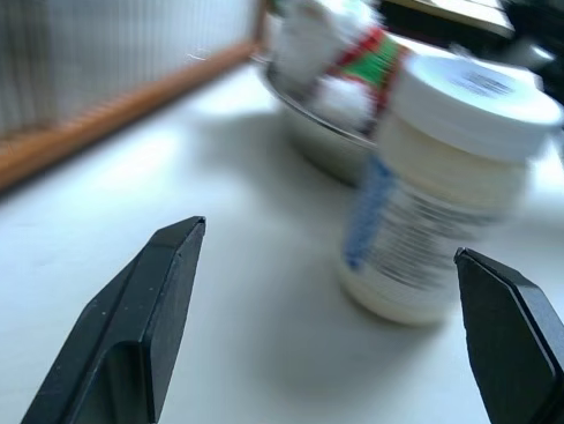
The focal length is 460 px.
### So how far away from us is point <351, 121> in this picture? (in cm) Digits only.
30.2

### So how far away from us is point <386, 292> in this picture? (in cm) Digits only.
22.2

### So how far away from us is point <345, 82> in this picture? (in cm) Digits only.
30.8

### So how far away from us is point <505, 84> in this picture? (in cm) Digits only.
19.7

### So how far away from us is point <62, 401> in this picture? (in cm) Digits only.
6.1

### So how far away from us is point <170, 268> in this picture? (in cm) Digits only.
8.2

